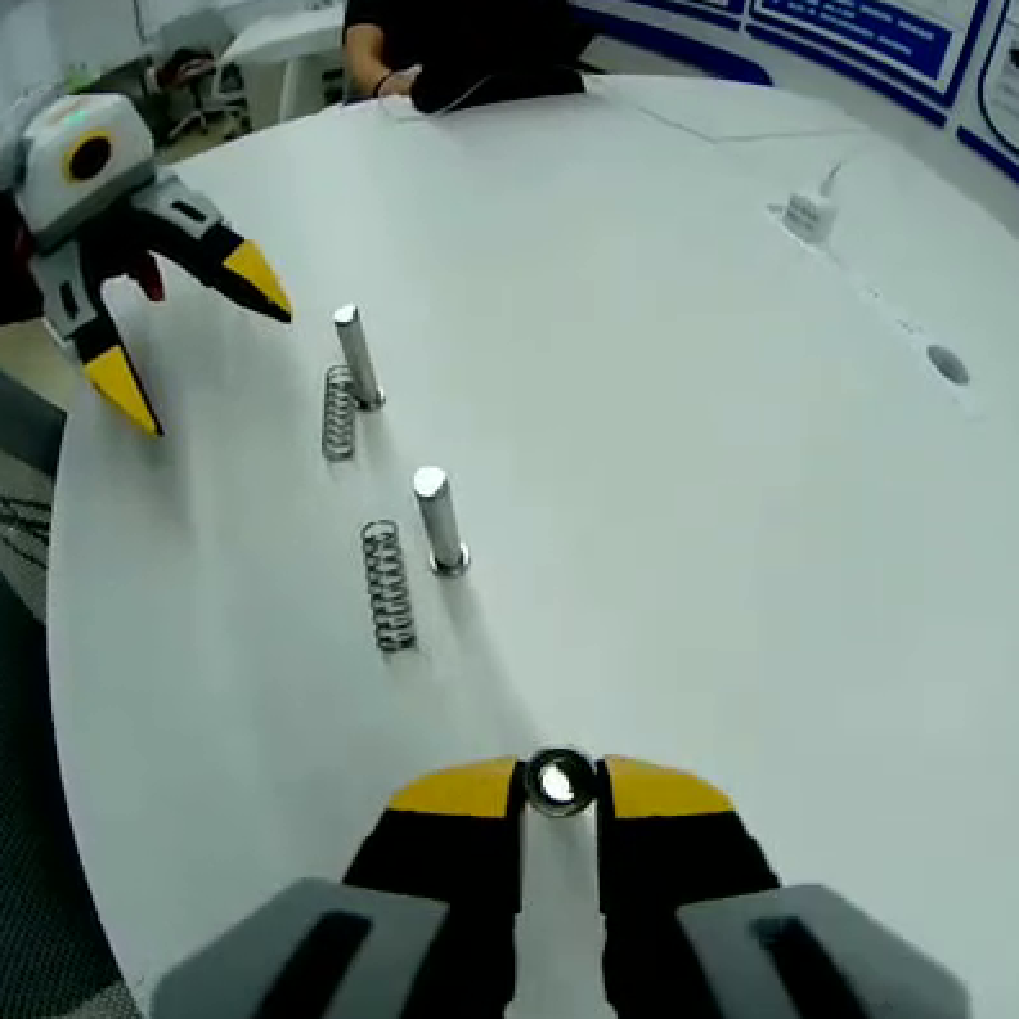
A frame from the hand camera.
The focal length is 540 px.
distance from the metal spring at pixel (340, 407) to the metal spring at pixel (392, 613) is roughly 4.3 inches
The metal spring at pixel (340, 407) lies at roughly 9.8 inches from the camera.
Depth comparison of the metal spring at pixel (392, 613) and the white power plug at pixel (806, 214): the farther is the white power plug.
